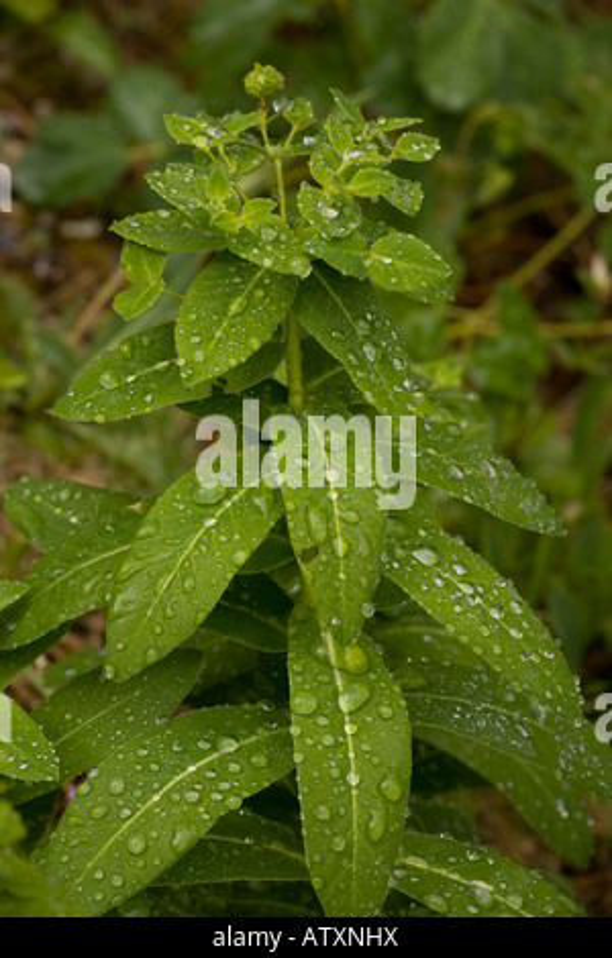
Measure the width of the small green leaflet located at (x=347, y=765) from the image.
About 21 mm.
The length of the small green leaflet located at (x=347, y=765) is what?
About 59 mm, I think.
